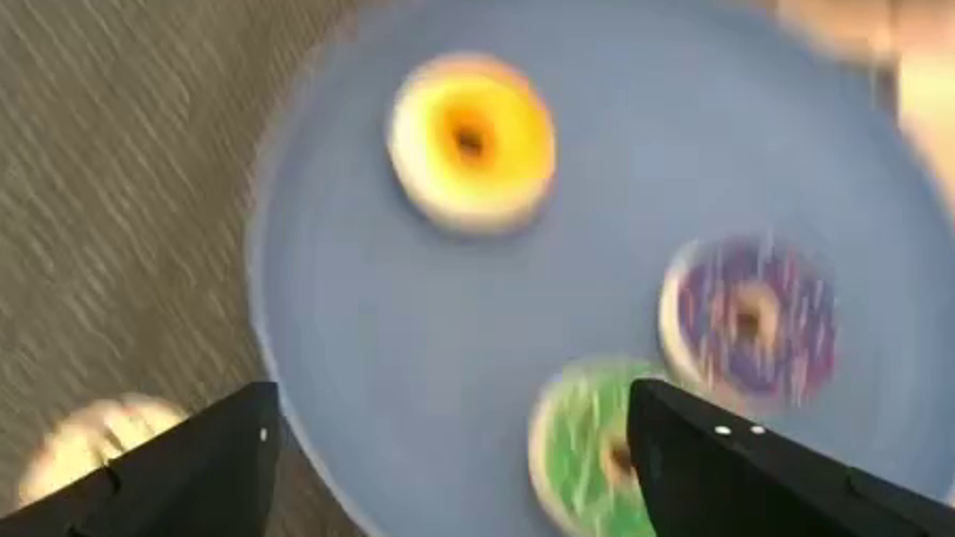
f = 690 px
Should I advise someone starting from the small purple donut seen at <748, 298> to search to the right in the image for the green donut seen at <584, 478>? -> No
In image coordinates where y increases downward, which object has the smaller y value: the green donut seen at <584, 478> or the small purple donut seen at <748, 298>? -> The small purple donut
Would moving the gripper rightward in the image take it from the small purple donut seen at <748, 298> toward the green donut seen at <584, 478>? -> No
